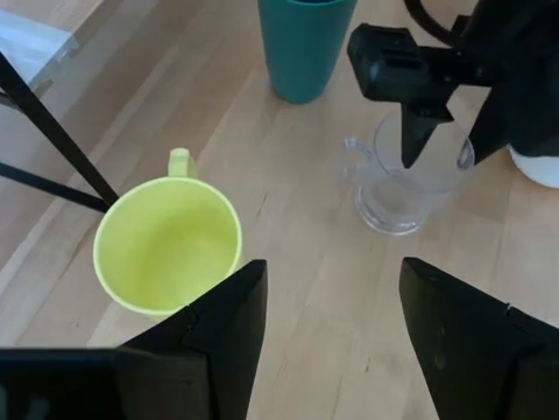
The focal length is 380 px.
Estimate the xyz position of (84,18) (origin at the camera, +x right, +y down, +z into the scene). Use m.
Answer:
(-0.112, -0.110, 0.220)

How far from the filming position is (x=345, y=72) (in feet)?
1.312

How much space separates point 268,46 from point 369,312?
238 mm

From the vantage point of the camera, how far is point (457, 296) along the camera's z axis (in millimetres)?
77

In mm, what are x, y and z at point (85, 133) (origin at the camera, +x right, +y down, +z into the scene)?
(-182, -72, 360)

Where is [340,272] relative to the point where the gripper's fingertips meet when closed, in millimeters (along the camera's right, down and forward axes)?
(37, 31, 199)

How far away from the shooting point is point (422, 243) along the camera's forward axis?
12.59 inches

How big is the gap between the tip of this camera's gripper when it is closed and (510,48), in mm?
179

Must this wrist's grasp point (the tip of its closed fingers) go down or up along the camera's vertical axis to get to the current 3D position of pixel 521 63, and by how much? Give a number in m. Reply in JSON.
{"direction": "up", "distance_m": 0.100}

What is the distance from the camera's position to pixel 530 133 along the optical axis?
0.193 meters

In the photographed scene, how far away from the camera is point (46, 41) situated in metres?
0.211

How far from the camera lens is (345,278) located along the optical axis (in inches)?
12.03

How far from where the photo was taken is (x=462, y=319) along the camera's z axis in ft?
0.226

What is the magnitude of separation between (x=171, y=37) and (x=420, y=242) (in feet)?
1.099

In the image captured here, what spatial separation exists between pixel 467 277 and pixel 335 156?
156 millimetres

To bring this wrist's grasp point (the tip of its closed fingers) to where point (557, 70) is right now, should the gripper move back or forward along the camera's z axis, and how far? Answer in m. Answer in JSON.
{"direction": "forward", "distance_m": 0.069}

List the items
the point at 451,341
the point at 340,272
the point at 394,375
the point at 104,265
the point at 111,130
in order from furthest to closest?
1. the point at 111,130
2. the point at 340,272
3. the point at 394,375
4. the point at 104,265
5. the point at 451,341

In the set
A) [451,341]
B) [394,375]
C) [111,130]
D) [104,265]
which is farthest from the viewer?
[111,130]

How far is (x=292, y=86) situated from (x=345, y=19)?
3.30 inches

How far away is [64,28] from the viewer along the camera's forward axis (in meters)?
0.215

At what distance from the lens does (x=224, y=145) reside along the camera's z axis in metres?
0.358

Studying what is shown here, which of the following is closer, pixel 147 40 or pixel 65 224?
pixel 65 224

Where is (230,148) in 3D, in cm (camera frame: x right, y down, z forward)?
(-4.6, -5.7, 35.7)

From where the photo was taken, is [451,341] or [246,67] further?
[246,67]

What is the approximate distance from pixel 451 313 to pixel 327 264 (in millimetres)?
240

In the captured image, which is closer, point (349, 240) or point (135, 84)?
point (349, 240)

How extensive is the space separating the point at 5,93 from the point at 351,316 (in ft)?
0.852
